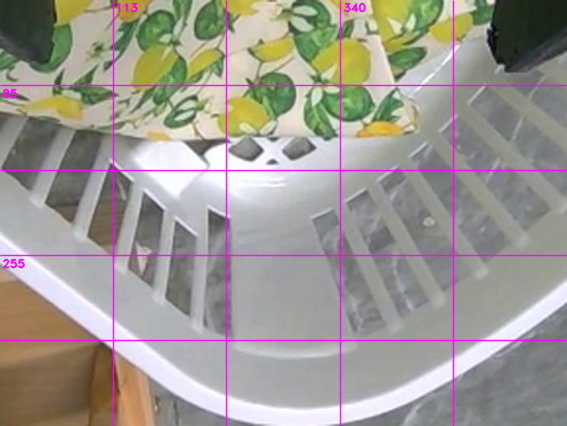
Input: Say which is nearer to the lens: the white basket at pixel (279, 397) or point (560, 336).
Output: white basket at pixel (279, 397)
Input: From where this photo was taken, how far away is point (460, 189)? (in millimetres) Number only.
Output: 433
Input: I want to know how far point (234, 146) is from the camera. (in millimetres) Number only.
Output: 435
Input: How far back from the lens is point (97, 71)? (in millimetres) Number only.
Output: 279
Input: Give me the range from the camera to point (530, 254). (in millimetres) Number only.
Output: 328
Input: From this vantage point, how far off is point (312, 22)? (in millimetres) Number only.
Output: 331
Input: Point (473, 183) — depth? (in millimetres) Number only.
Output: 371
